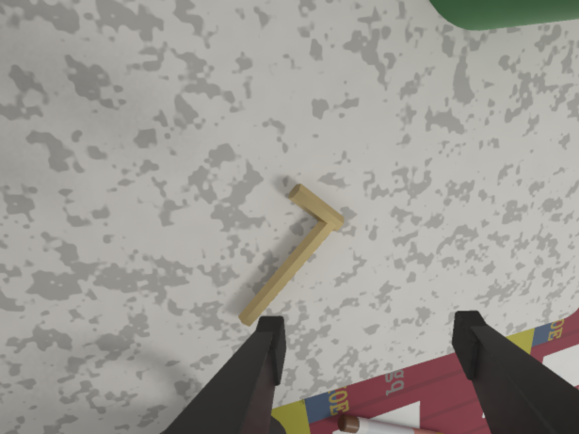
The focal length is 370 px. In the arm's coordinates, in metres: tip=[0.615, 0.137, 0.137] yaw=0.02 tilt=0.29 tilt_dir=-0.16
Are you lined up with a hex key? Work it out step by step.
Hex key: pixel (299, 254)
Spot straight below the gripper: (319, 245)
Offset right in the image ≈ -0.010 m
Offset up in the image ≈ -0.004 m
Image right, in the arm's axes = (cos(yaw), sin(yaw)) = (cos(0.02), sin(0.02)) = (1.000, 0.020)
Image up, in the arm's axes = (-sin(yaw), cos(yaw)) = (-0.020, 1.000)
Move = offset right · image right + offset up · image up = -0.010 · (1.000, 0.020) + (-0.004) · (-0.020, 1.000) = (-0.010, -0.004) m
New position = tip + move = (0.615, 0.137) + (-0.010, -0.004) = (0.605, 0.133) m
Distance to move = √((-0.010)² + (-0.004)²) = 0.011 m
Lined up (within 0.02 m)? 0.011 < 0.02, so yes
